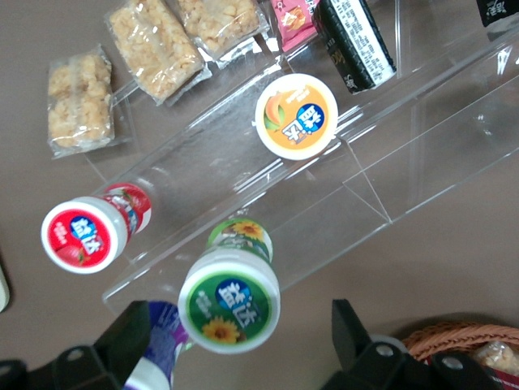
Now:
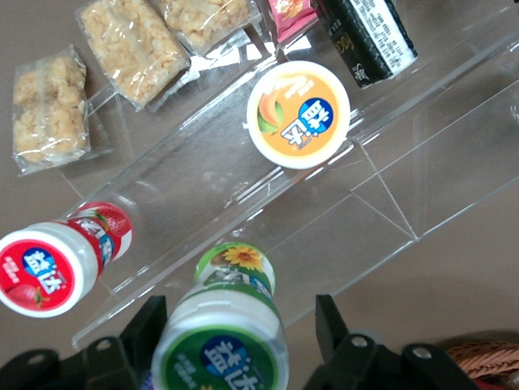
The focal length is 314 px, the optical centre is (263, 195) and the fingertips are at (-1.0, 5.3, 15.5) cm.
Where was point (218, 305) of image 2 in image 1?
[229, 258]
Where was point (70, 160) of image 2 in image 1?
[98, 146]
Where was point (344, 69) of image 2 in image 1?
[338, 77]
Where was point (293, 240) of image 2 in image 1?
[290, 220]
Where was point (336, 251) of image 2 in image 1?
[325, 231]
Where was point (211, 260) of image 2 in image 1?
[221, 231]
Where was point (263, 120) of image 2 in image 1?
[268, 120]
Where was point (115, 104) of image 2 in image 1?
[135, 98]
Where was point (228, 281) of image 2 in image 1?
[236, 244]
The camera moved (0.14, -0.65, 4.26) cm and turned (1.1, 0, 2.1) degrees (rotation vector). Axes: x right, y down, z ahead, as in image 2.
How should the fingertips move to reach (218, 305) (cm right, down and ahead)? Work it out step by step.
In image 1: (229, 258)
Lens distortion: small
With the camera's turn undone = (229, 258) rotated by (-1.1, 0, -2.1) degrees = (231, 266)
Parallax in y = 266 - 305 = -39 px
Pixels from centre = 266 - 195 = 71 px
Depth = (focal length × move down - pixels from centre × move ahead) / parallax = (314 × (-0.65) - 71 × 4.26) / (-39) = (-204.1 - 302.46) / (-39) = -506.56 / (-39) = 13.0 cm
Right of the camera = (x - centre x) × depth / focal length = (218 - 263) × 13.0 / 314 = -1.9 cm
Down from the camera = (y - centre y) × depth / focal length = (305 - 195) × 13.0 / 314 = 4.6 cm
From the fingertips = (right, down, depth) - fingertips = (-1.9, 4.6, 13.0) - (-1.0, 5.3, 15.5) = (-0.9, -0.7, -2.5) cm
Is that point where the fingertips would close? maybe
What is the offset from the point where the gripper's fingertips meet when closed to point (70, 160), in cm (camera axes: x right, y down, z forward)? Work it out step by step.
In image 1: (98, 146)
Lens distortion: small
With the camera's turn undone = (98, 146) rotated by (-1.1, 0, -2.1) degrees = (97, 158)
Parallax in x = 97 - 70 = 27 px
Pixels from centre = 97 - 263 = -166 px
Depth = (focal length × move right - pixels from centre × move ahead) / parallax = (314 × 0.14 - (-166) × 4.26) / 27 = (43.96 - (-707.16)) / 27 = 751.12 / 27 = 27.8 cm
Right of the camera = (x - centre x) × depth / focal length = (70 - 263) × 27.8 / 314 = -17.1 cm
Down from the camera = (y - centre y) × depth / focal length = (160 - 195) × 27.8 / 314 = -3.1 cm
From the fingertips = (right, down, depth) - fingertips = (-17.1, -3.1, 27.8) - (-1.0, 5.3, 15.5) = (-16.1, -8.4, 12.3) cm
Is that point where the fingertips would close? no
